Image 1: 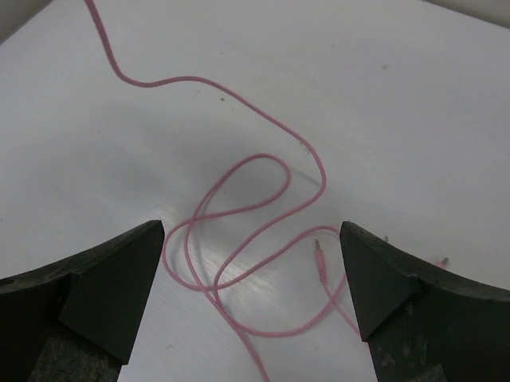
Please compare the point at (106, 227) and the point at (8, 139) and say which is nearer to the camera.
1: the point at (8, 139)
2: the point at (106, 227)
2
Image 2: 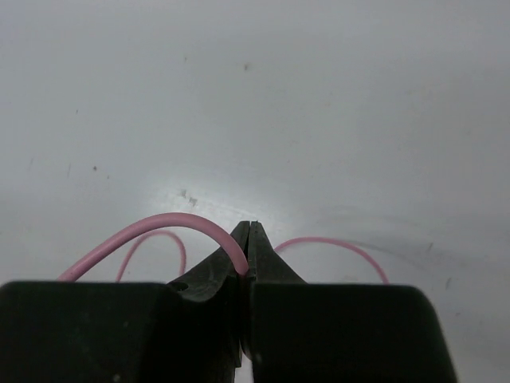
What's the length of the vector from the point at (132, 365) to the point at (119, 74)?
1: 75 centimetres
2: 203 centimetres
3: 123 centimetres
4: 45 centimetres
4
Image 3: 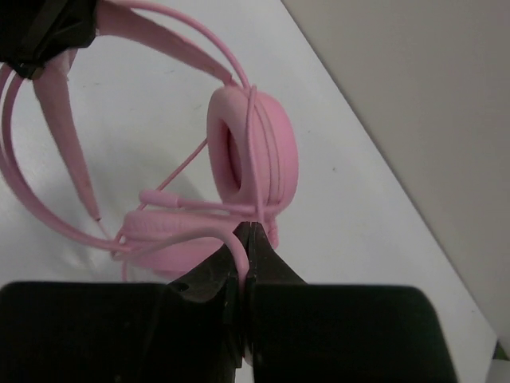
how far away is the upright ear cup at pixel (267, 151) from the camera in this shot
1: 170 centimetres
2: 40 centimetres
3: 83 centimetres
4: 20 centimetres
4
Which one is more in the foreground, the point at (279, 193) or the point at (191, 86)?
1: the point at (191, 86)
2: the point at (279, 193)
2
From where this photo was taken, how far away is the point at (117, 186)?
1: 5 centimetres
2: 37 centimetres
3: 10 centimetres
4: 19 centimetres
2
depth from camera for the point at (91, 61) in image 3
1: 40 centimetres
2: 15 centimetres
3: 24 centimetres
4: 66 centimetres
1
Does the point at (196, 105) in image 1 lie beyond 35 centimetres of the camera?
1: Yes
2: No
1
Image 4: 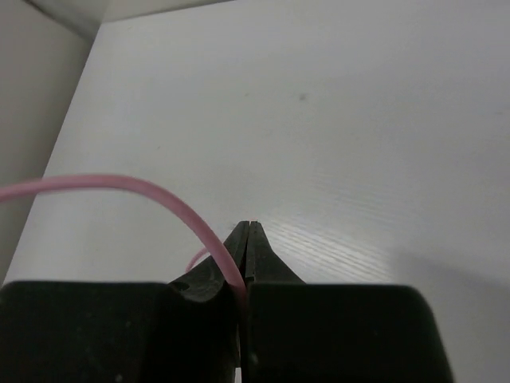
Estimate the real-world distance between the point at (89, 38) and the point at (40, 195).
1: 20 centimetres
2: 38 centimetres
2
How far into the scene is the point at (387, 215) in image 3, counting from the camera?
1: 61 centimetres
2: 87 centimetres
1
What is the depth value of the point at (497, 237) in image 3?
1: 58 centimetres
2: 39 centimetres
1
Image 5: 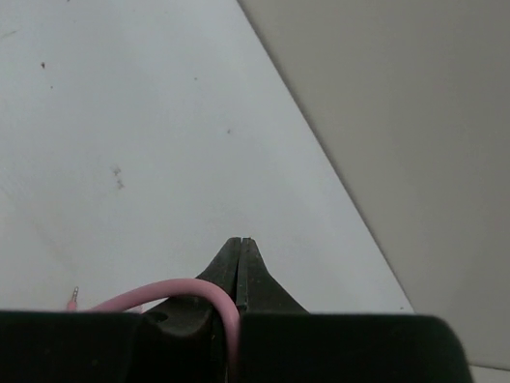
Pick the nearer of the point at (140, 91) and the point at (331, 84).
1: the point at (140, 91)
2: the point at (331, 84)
1
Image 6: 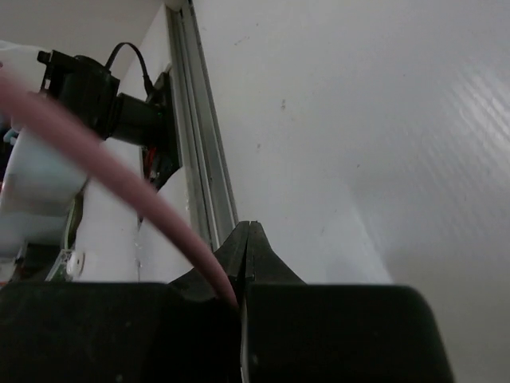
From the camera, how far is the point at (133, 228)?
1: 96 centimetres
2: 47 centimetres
2
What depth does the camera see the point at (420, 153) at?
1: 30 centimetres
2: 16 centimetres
2
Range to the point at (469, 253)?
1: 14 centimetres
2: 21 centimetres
1
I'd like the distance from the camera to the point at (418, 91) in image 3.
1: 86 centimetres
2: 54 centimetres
2
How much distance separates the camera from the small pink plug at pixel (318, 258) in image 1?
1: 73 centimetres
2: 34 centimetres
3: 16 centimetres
2
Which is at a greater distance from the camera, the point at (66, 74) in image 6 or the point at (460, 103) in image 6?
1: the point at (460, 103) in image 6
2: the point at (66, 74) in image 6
2
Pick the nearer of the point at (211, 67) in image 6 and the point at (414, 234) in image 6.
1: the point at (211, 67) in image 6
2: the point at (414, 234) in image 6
2
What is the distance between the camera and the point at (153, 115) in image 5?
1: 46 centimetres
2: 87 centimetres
1
